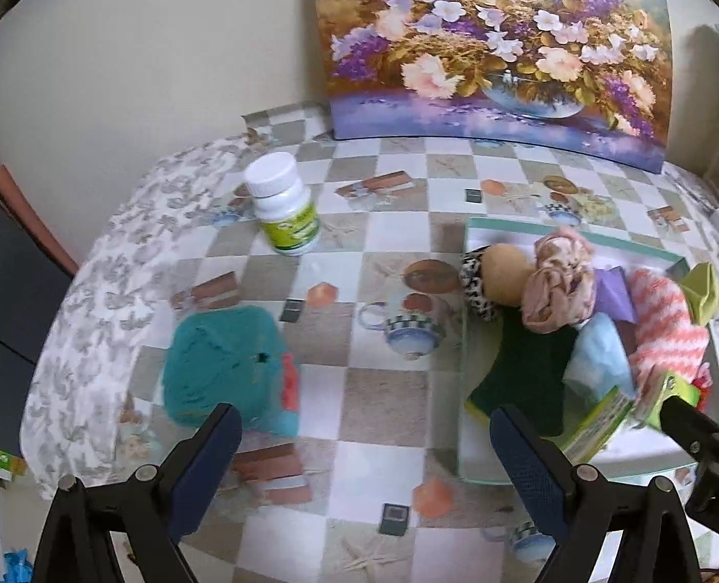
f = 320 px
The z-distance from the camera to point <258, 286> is 32 cm.
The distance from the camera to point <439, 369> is 24 cm.
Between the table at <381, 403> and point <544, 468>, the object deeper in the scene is the table at <381, 403>.
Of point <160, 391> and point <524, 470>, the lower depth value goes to point <524, 470>.
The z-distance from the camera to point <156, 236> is 41 cm.
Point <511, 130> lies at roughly 39 cm from the camera.
